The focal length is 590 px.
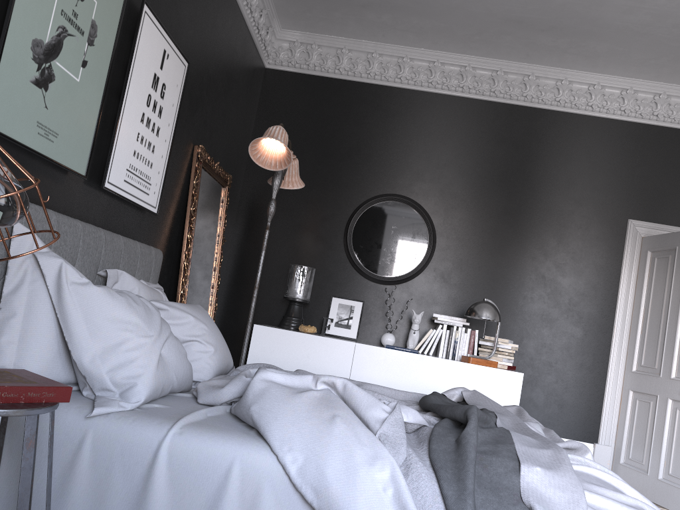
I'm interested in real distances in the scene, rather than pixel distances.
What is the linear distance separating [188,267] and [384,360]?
1.87m

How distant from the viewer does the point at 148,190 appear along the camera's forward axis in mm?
3729

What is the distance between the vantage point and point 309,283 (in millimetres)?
5681

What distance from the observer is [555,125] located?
19.5ft

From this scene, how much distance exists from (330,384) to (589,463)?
1040mm

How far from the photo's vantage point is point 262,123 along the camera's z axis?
6.14m

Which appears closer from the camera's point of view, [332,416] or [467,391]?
[332,416]

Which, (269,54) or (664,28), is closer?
(664,28)

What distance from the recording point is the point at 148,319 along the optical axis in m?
2.45

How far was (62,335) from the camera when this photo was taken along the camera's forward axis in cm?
230

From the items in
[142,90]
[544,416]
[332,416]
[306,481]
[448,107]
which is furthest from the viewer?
[448,107]

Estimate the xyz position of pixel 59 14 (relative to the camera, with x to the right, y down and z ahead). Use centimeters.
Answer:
(-121, -109, 253)

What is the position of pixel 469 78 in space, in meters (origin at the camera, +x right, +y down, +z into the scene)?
(1.31, -1.92, 5.98)

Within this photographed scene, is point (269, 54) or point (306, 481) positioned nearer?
point (306, 481)

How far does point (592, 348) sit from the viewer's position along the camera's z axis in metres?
5.70

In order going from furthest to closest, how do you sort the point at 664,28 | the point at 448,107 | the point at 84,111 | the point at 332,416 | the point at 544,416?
the point at 448,107, the point at 544,416, the point at 664,28, the point at 84,111, the point at 332,416

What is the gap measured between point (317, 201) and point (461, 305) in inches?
70.4

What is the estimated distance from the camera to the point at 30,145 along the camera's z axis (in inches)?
98.0

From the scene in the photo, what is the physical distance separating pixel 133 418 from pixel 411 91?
485 cm

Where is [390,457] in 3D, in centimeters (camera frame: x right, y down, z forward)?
(17, 64, 197)

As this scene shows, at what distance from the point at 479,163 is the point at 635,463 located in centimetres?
315

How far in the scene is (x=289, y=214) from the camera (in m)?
6.02

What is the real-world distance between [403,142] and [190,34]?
259cm
